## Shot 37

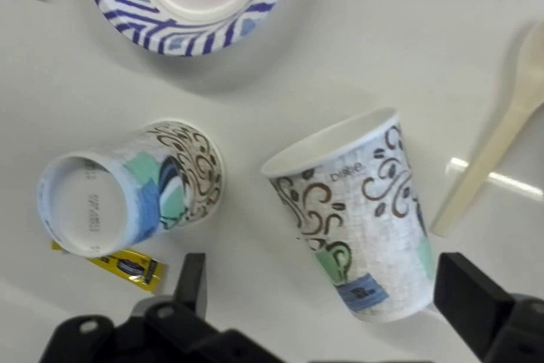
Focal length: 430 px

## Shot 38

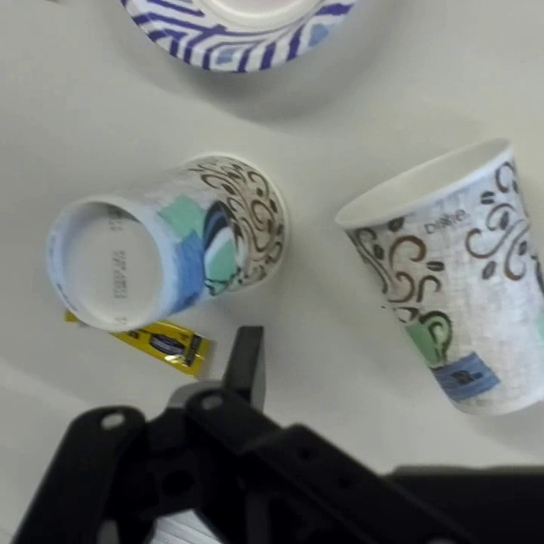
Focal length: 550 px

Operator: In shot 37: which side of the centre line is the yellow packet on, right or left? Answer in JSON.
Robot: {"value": "left"}
